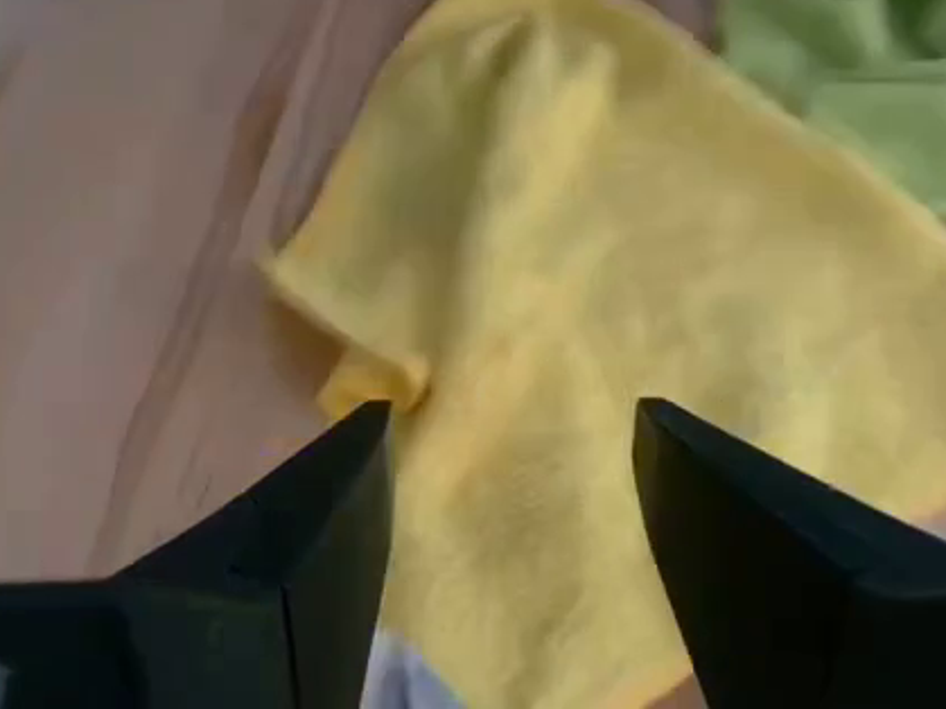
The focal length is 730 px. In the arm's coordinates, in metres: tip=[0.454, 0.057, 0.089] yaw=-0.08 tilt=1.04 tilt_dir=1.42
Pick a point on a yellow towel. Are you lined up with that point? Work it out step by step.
Yellow towel: at (588, 242)
Spot straight below the gripper: (446, 591)
Offset right in the picture ≈ 0.045 m
Offset up in the picture ≈ 0.109 m
Picture right, in the arm's axes = (cos(yaw), sin(yaw)) = (cos(-0.08), sin(-0.08)) = (0.997, -0.080)
Picture up, in the arm's axes = (-sin(yaw), cos(yaw)) = (0.080, 0.997)
Move = offset right × picture right + offset up × picture up = 0.045 × (0.997, -0.080) + 0.109 × (0.080, 0.997) = (0.054, 0.105) m
Goal = tip + move = (0.454, 0.057) + (0.054, 0.105) = (0.508, 0.162) m
Distance to move = √(0.054² + 0.105²) = 0.118 m
Lined up (within 0.02 m)? 0.118 ≥ 0.02, so no
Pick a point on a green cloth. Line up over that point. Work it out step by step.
Green cloth: at (944, 46)
Spot straight below the gripper: (446, 591)
Offset right in the picture ≈ 0.221 m
Offset up in the picture ≈ 0.237 m
Picture right, in the arm's axes = (cos(yaw), sin(yaw)) = (cos(-0.08), sin(-0.08)) = (0.997, -0.080)
Picture up, in the arm's axes = (-sin(yaw), cos(yaw)) = (0.080, 0.997)
Move = offset right × picture right + offset up × picture up = 0.221 × (0.997, -0.080) + 0.237 × (0.080, 0.997) = (0.239, 0.219) m
Goal = tip + move = (0.454, 0.057) + (0.239, 0.219) = (0.693, 0.276) m
Distance to move = √(0.239² + 0.219²) = 0.324 m
Already lined up (within 0.02 m)? 0.324 ≥ 0.02, so no
